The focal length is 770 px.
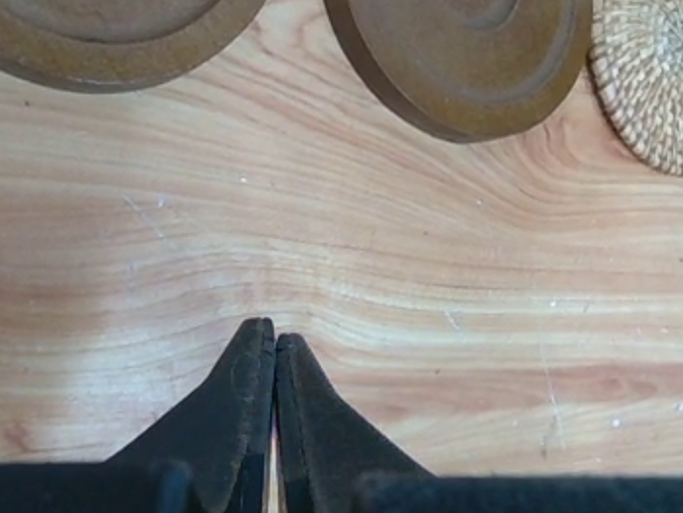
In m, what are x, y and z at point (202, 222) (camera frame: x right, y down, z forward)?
(-0.038, -0.009, 0.207)

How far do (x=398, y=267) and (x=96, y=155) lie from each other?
0.327ft

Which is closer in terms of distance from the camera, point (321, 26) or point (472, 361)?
point (321, 26)

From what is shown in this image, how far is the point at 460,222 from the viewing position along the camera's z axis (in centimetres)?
25.8

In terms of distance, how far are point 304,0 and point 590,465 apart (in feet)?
0.636

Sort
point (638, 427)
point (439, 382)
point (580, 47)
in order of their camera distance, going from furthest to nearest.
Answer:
1. point (638, 427)
2. point (580, 47)
3. point (439, 382)

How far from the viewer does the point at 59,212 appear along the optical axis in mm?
186

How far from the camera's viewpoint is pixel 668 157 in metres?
0.313

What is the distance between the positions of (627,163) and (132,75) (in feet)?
0.663

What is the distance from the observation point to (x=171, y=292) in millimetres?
201

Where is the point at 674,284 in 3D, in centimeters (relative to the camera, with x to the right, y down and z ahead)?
(13.3, 1.1, 31.9)

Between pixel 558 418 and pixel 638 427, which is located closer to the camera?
pixel 558 418

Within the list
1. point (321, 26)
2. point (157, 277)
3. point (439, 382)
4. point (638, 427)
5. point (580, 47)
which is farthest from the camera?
point (638, 427)

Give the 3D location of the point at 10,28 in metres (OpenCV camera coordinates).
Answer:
(-0.077, -0.053, 0.171)

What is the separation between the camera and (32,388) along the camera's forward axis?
0.594 feet

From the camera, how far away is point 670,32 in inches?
12.33

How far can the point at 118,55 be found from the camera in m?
0.184

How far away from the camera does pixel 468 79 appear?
0.817 feet

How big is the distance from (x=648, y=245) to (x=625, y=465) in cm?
8.5

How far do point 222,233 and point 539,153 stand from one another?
128mm

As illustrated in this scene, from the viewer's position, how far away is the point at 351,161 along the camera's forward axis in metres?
0.234

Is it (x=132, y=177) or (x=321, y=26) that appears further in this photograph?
(x=321, y=26)

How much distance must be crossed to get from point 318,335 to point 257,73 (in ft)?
0.256
